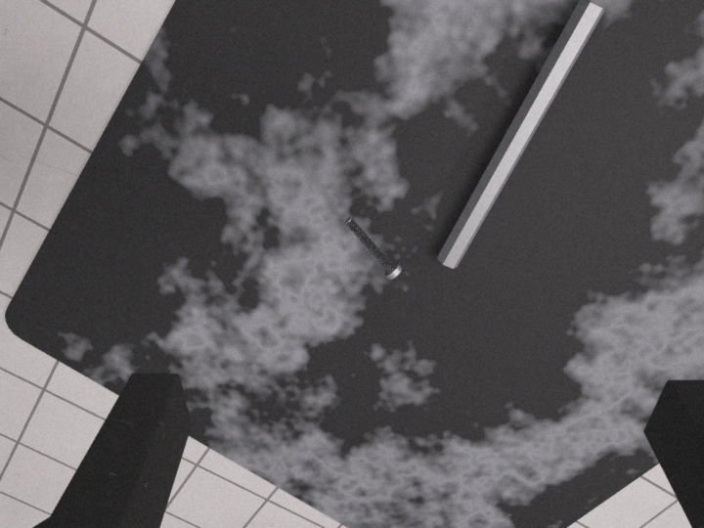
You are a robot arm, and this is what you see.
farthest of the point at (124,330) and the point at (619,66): the point at (124,330)
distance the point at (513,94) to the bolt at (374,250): 6.1 cm
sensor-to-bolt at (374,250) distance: 17.7 cm
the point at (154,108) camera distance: 16.5 cm
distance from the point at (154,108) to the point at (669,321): 17.7 cm
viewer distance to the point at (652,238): 17.4 cm
